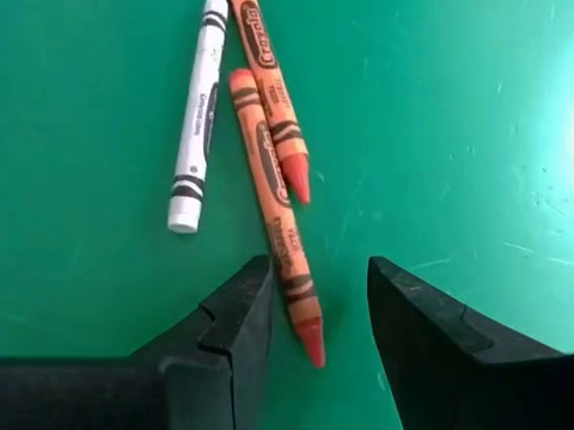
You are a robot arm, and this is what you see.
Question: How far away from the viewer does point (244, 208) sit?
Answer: 0.115m

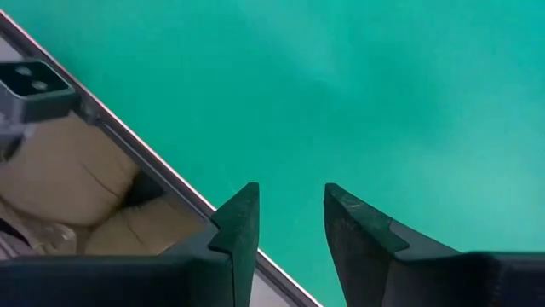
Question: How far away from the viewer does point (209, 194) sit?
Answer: 0.236m

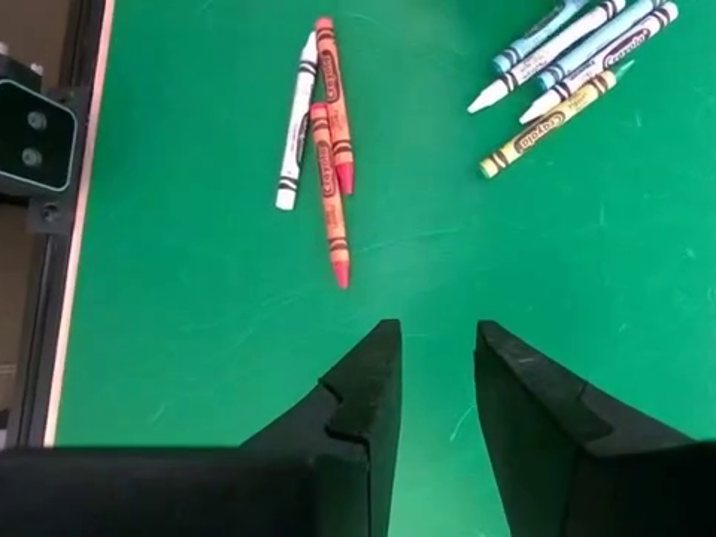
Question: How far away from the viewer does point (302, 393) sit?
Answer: 0.229m

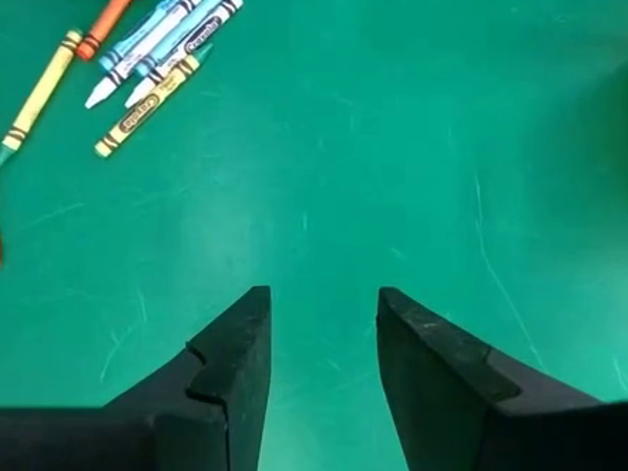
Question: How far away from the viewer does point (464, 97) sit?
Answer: 0.273m

